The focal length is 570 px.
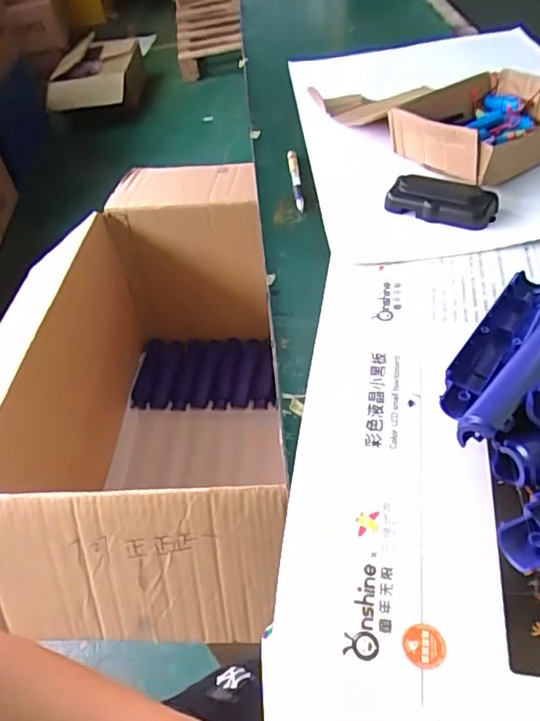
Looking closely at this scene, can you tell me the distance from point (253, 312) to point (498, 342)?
2.201 ft

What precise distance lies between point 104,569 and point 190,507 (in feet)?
0.389

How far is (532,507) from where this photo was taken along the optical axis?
305 millimetres

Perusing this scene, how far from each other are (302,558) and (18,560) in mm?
378

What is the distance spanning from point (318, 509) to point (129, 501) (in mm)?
249

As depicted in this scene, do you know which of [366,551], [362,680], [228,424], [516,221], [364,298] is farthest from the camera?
[228,424]

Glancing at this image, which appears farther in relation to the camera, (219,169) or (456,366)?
(219,169)

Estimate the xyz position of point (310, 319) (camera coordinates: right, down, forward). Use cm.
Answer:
(3.6, -3.6, 50.6)

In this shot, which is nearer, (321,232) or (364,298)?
(364,298)

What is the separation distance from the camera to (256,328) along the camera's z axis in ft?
3.623

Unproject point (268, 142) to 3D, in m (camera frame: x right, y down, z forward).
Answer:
(-0.002, -0.296, 0.777)

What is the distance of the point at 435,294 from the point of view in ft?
1.654

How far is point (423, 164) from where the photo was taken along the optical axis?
25.66 inches

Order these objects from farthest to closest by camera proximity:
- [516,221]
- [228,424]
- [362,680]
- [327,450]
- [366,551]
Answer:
[228,424] → [516,221] → [327,450] → [366,551] → [362,680]

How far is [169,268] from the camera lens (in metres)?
1.040

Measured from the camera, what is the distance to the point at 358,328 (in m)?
0.481

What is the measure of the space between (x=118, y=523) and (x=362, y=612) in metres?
0.311

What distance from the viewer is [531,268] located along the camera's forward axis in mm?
519

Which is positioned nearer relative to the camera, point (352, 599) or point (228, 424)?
point (352, 599)

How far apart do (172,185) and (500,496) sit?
0.924 m

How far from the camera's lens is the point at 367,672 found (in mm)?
297

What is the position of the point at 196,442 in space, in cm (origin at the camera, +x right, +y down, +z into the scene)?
(-13.2, 14.6, 102.1)

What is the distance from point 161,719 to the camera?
259mm
